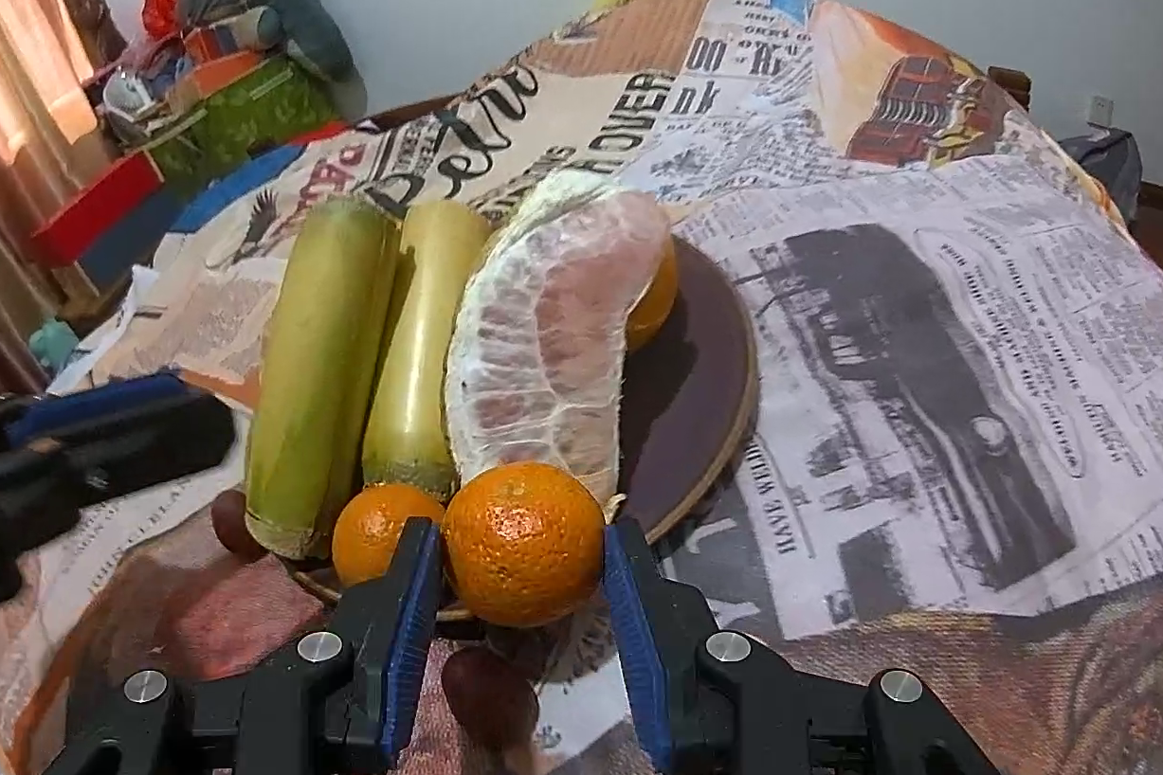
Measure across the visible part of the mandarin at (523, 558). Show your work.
Physical span ≈ 3.5 cm
Edge pixels: (523, 462), (523, 626)
Span in the image = 626 − 462 = 164 px
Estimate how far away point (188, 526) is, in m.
0.209
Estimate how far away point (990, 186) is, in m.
0.235
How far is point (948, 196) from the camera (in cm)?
23.4
